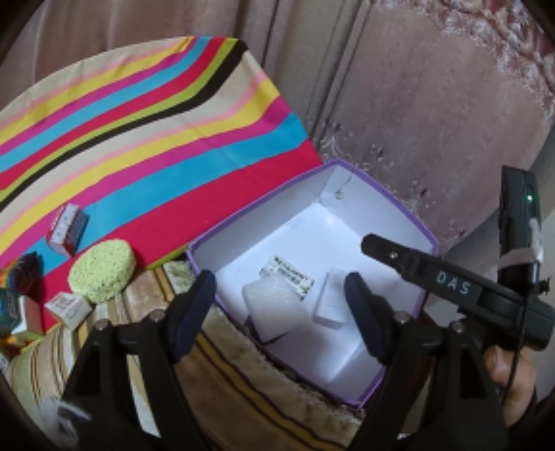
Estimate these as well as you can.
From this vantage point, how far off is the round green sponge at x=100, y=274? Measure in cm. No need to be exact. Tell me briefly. 13cm.
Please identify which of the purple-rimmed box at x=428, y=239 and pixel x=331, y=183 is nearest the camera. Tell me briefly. Closer: the purple-rimmed box at x=428, y=239
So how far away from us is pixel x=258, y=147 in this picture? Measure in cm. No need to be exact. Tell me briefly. 34cm.
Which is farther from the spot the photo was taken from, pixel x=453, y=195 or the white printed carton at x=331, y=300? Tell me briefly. Farther: pixel x=453, y=195
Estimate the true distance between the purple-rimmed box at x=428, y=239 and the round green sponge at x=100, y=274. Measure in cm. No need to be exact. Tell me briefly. 44cm
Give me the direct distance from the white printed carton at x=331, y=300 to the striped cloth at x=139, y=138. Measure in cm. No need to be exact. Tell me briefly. About 41cm.
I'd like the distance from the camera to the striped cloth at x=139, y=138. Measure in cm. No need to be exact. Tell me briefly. 30cm from the camera.
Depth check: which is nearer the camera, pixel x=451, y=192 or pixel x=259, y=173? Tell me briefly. Pixel x=259, y=173, it seems.
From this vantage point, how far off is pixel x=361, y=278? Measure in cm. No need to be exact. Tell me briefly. Looks like 10cm.
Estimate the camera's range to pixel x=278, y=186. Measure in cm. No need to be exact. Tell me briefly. About 28cm from the camera.
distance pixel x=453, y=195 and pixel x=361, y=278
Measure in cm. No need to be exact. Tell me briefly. ~91cm
